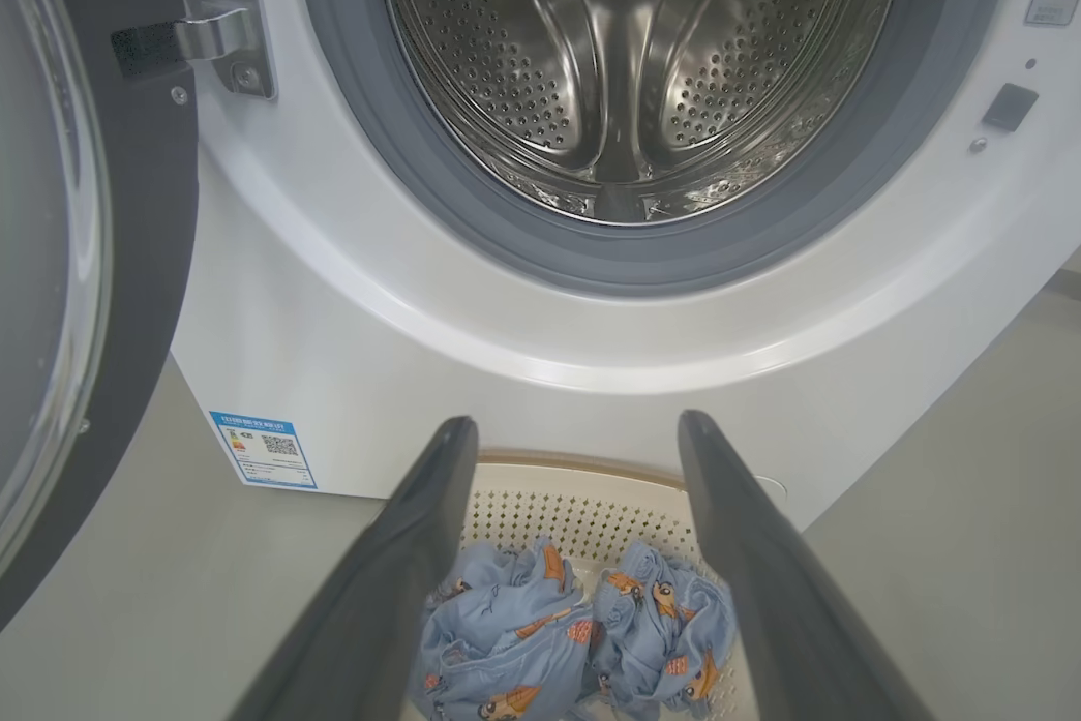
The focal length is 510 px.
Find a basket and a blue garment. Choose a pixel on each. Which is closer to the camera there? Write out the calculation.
Basket: at (603, 507), depth ~ 46.3 cm
Blue garment: at (662, 610), depth ~ 38.3 cm
Comparison: 38.3 < 46.3
Closer: blue garment
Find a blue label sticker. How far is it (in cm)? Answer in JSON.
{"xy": [263, 445], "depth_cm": 42.4}
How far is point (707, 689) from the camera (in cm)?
37.9
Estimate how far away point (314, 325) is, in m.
0.336
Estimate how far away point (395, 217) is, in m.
0.301
